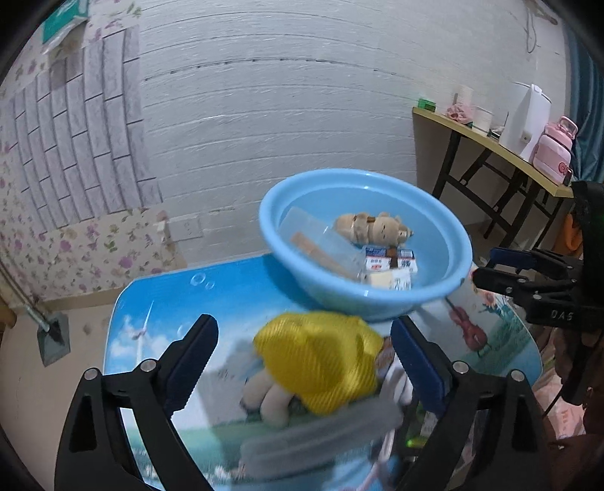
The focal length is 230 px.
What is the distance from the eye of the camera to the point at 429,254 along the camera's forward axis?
0.293 meters

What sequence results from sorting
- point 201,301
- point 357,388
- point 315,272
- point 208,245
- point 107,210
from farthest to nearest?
point 208,245 → point 107,210 → point 201,301 → point 315,272 → point 357,388

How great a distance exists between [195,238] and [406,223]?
70.1 centimetres

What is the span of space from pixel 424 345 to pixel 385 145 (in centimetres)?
83.0

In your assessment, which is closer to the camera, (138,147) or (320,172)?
(320,172)

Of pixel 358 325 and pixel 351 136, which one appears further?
pixel 351 136

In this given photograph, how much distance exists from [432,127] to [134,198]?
3.680ft

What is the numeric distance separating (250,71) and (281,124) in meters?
0.193

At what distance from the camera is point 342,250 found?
0.210m

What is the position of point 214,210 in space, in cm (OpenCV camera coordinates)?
(-29.6, -14.1, 72.7)

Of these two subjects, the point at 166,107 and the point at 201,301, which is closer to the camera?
the point at 201,301

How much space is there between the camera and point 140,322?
23.0cm

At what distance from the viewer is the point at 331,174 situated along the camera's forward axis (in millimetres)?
335

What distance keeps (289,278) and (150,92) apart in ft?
2.001

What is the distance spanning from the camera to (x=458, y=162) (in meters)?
0.866

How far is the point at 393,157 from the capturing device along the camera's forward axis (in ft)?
2.591

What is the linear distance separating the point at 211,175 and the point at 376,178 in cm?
51.2

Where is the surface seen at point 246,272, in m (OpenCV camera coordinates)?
(-0.077, 0.026, 0.305)

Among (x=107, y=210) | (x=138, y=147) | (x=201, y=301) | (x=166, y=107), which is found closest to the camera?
(x=201, y=301)

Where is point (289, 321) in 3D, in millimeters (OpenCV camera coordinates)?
(-12, 57, 187)

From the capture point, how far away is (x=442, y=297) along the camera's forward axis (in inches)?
6.64

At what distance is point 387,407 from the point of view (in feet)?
0.428

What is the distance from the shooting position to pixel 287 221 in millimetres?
228
